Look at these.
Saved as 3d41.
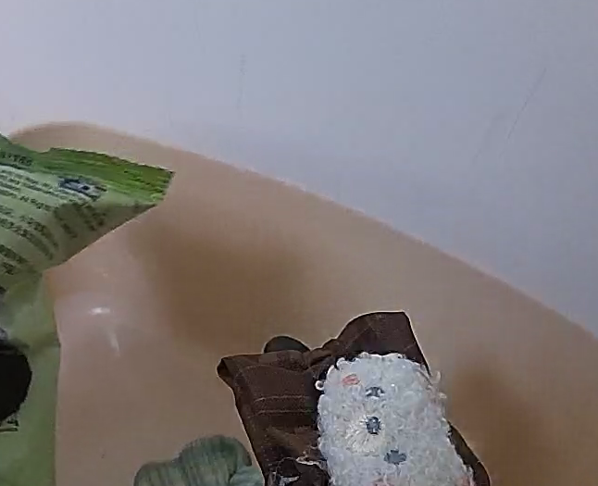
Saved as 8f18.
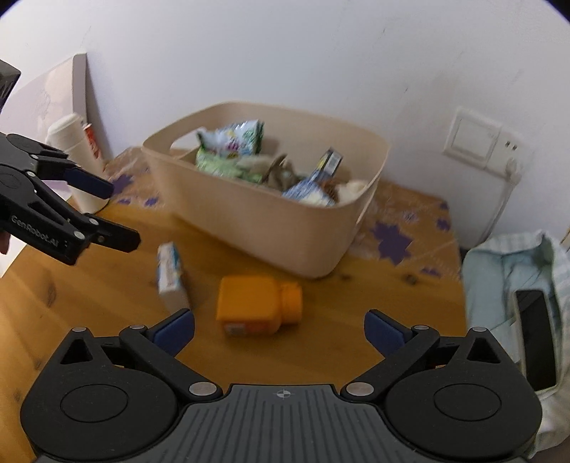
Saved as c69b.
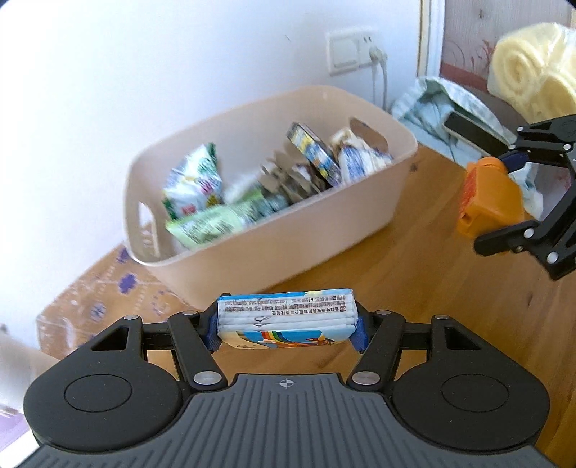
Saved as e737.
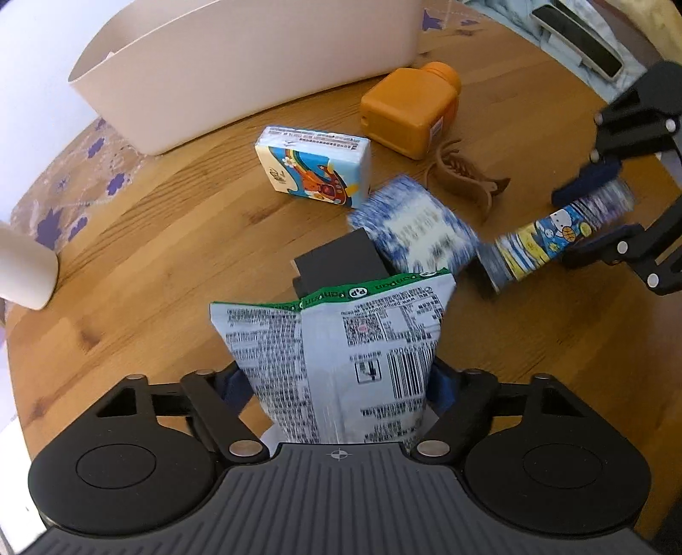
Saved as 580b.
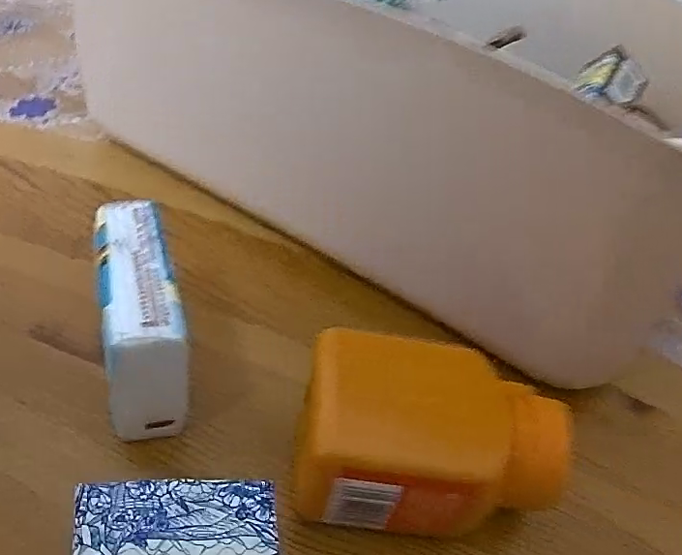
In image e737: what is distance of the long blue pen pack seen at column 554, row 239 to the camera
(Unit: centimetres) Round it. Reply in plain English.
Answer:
The camera is 15 centimeters from the long blue pen pack seen at column 554, row 239.
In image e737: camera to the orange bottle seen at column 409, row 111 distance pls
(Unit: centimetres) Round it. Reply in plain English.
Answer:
Somewhere near 18 centimeters.
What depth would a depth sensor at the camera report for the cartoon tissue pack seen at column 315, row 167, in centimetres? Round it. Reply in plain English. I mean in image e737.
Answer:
Around 17 centimeters.
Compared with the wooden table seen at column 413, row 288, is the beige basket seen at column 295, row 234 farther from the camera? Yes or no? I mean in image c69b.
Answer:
no
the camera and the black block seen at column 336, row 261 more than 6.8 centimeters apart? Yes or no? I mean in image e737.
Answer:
yes
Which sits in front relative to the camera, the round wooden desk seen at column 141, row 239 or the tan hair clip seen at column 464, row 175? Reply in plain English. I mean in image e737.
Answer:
The tan hair clip is nearer the lens.
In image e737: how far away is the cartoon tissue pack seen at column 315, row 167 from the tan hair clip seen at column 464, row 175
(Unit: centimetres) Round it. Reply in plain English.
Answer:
Approximately 10 centimeters.
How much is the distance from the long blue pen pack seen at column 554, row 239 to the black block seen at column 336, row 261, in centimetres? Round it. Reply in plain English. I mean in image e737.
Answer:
Estimated: 13 centimeters.
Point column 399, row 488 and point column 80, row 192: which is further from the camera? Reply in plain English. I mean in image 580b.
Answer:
Point column 80, row 192 sits farther back.
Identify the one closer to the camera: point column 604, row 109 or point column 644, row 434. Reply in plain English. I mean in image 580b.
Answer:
That's point column 604, row 109.
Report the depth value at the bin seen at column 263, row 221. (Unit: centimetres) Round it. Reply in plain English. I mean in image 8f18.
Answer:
Close to 25 centimeters.
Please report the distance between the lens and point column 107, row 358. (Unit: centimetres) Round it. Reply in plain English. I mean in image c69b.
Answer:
Close to 6 centimeters.
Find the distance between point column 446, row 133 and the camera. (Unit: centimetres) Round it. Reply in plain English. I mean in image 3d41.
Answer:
Estimated at 29 centimeters.
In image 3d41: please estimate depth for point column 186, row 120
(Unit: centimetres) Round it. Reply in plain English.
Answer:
Maybe 34 centimeters.
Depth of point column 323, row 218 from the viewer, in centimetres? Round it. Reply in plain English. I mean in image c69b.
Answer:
It's 24 centimeters away.
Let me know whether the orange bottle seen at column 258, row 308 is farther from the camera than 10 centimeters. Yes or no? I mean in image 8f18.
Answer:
yes
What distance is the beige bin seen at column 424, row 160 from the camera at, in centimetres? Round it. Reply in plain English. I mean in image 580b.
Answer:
Estimated at 23 centimeters.
